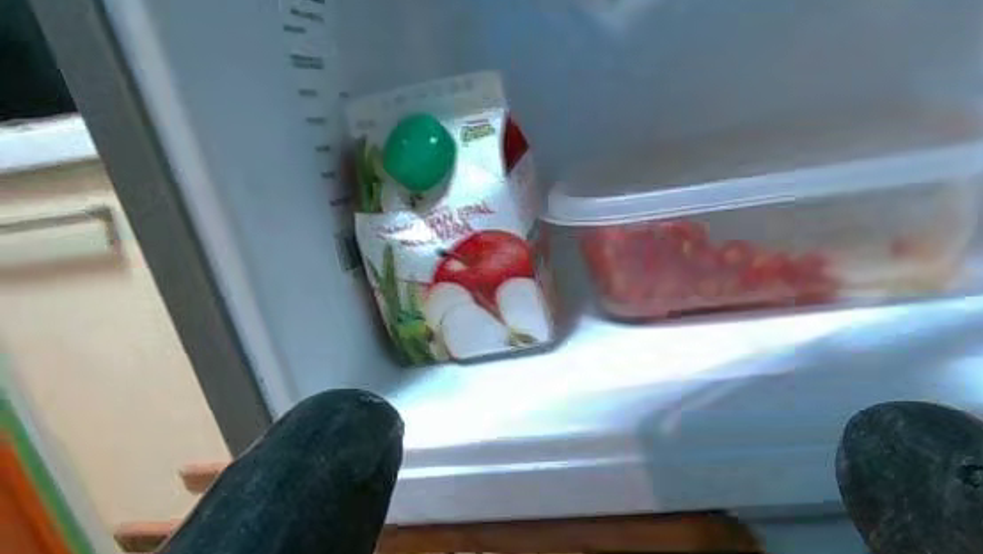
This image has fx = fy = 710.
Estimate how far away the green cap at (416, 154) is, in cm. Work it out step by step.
Real span ≈ 2.6 cm
Endpoints: (394, 177), (443, 128)
Span in the image = √((443 − 394)² + (177 − 128)²) = 69 px
Distance from the camera = focal length × real span ÷ span in the image = 710 × 2.6 ÷ 69 = 26.8 cm
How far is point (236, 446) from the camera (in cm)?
24.7
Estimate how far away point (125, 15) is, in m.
0.19
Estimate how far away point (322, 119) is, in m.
0.27
